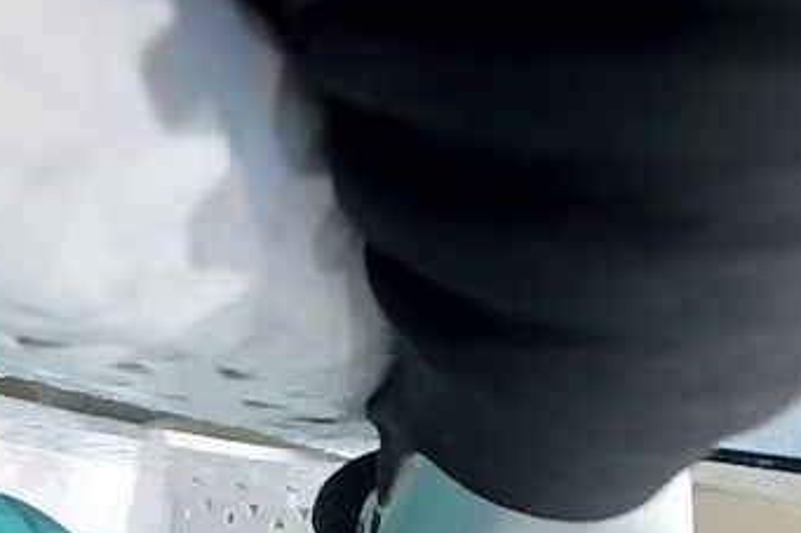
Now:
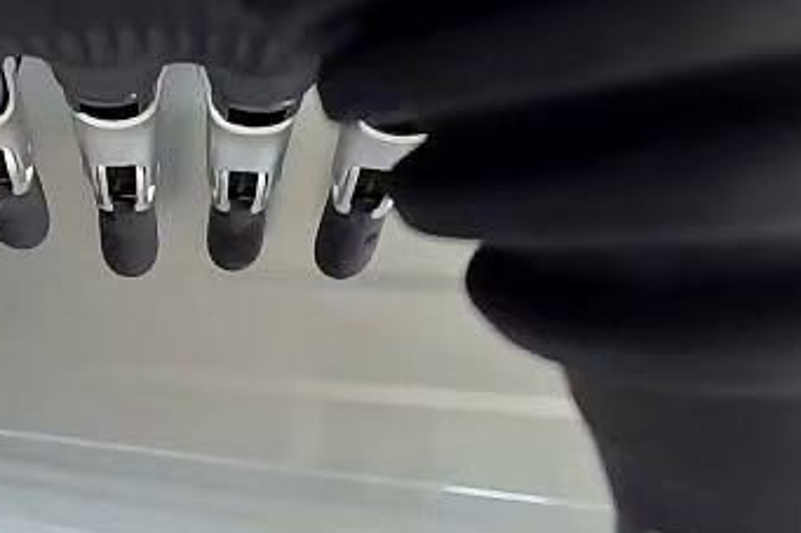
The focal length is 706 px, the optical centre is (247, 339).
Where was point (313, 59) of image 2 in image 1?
on the gripper
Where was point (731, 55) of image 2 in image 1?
on the gripper
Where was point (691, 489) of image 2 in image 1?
on the gripper
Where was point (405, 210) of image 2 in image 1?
on the gripper
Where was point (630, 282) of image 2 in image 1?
on the gripper
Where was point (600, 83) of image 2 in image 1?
on the gripper
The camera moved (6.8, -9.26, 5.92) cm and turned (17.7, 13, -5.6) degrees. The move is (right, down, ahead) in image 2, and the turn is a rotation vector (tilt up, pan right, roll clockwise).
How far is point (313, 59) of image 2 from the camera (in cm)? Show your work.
Match in image 1: it moves with the camera, so can't triangulate
Estimated depth ≈ 5.5 cm
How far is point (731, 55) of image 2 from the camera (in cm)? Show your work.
Match in image 1: it moves with the camera, so can't triangulate
Estimated depth ≈ 3.7 cm
